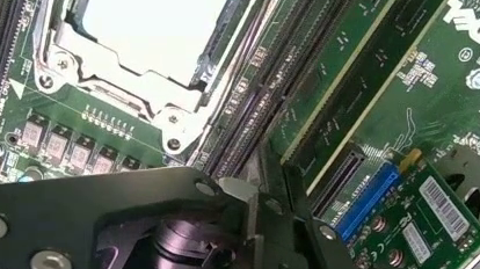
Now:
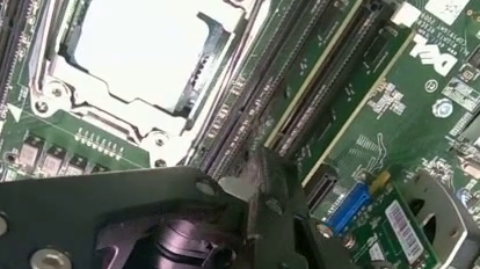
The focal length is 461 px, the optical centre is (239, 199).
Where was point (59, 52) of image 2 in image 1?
[66, 20]
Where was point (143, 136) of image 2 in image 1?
[155, 112]
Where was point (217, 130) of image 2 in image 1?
[235, 106]
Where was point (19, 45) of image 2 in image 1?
[22, 13]
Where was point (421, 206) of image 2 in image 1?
[460, 182]
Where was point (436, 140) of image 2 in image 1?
[469, 115]
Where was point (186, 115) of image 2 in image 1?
[202, 89]
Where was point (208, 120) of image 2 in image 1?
[225, 94]
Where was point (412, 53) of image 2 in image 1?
[445, 19]
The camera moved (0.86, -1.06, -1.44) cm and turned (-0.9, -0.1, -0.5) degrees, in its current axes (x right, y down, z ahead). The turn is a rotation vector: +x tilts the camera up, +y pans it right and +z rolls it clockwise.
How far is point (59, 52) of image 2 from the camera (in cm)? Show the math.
In image 1: (66, 20)
Lens distortion: small
With the camera's turn undone = (66, 20) rotated by (0.9, 0.1, 0.5) degrees = (67, 10)
Shift in y = 10 - 52 = -42 px
Pixels from centre = 10 - 199 = -189 px
Depth = (focal length * move down - pixels from centre * move ahead) / shift = (461 * (-1.06) - (-189) * (-1.44)) / (-42) = (-488.66 - 272.16) / (-42) = -760.82 / (-42) = 18.1 cm
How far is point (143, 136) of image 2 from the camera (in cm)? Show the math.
In image 1: (155, 112)
Lens distortion: small
With the camera's turn undone = (155, 112) rotated by (0.9, 0.1, 0.5) degrees = (156, 104)
Shift in y = 104 - 136 = -32 px
Pixels from centre = 104 - 199 = -95 px
Depth = (focal length * move down - pixels from centre * move ahead) / shift = (461 * (-1.06) - (-95) * (-1.44)) / (-32) = (-488.66 - 136.8) / (-32) = -625.46 / (-32) = 19.5 cm
